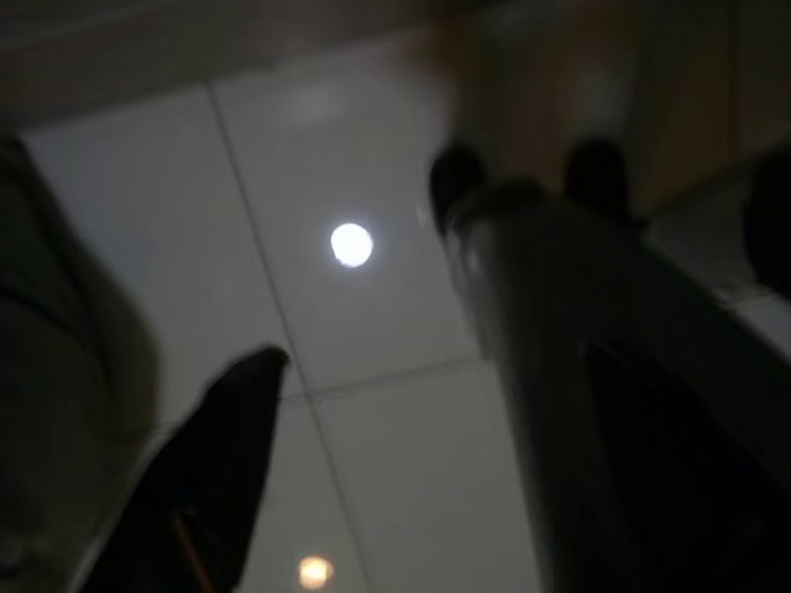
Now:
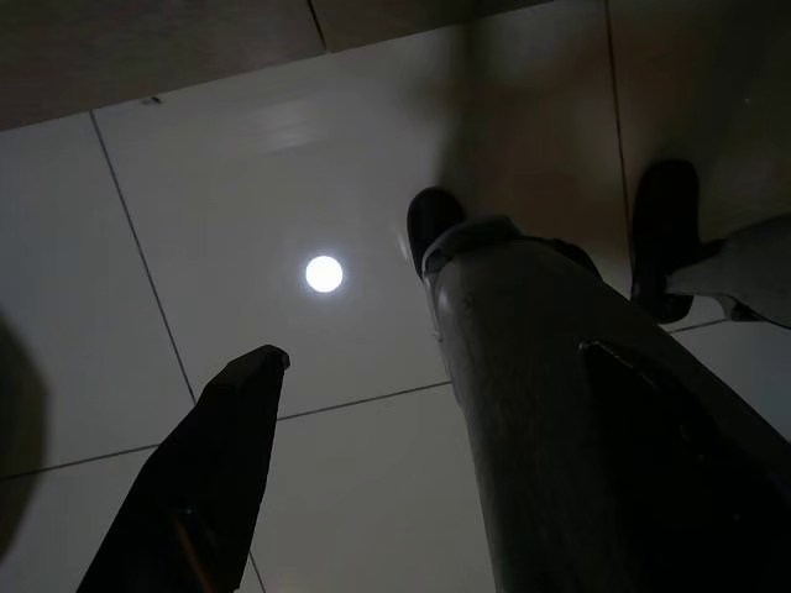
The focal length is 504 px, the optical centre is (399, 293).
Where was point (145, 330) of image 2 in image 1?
[252, 298]
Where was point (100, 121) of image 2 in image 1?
[220, 98]
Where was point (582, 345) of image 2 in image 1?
on the gripper
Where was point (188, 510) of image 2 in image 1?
on the gripper
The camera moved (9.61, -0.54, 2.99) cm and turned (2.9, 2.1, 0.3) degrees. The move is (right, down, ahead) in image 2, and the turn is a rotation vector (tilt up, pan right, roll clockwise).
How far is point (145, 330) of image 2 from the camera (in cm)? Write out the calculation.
Same point in image 1: (252, 298)
Lens distortion: small
With the camera's turn undone = (252, 298) rotated by (-2.9, -2.1, -0.3) degrees = (232, 325)
Parallax in x = 232 - 145 = 87 px
Pixels from centre = 232 - 399 = -167 px
Depth = (focal length * move right - pixels from centre * move ahead) / parallax = (504 * 9.61 - (-167) * 2.99) / 87 = (4843.44 - (-499.33)) / 87 = 5342.77 / 87 = 61.4 cm
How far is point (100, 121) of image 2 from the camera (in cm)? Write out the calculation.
Same point in image 1: (220, 98)
Lens distortion: small
With the camera's turn undone = (220, 98) rotated by (-2.9, -2.1, -0.3) degrees = (201, 125)
Parallax in x = 201 - 100 = 101 px
Pixels from centre = 201 - 399 = -198 px
Depth = (focal length * move right - pixels from centre * move ahead) / parallax = (504 * 9.61 - (-198) * 2.99) / 101 = (4843.44 - (-592.02)) / 101 = 5435.46 / 101 = 53.8 cm
